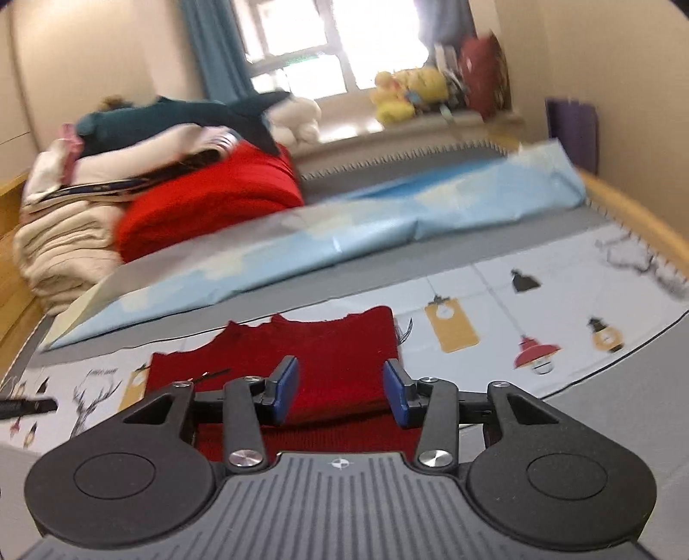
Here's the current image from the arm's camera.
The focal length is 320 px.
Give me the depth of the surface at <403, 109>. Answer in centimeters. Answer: Estimated at 114.3 cm.
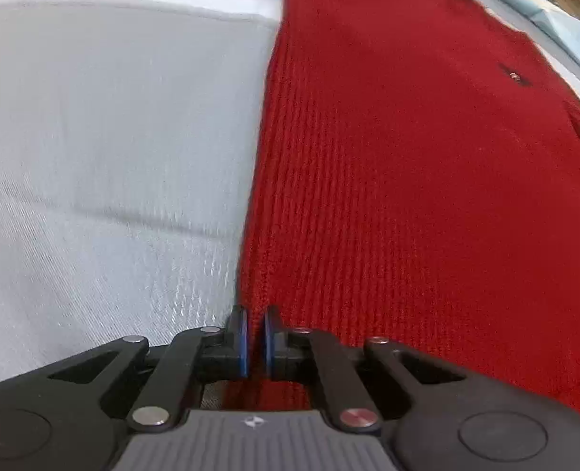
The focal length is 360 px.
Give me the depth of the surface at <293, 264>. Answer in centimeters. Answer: Estimated at 15.8 cm.
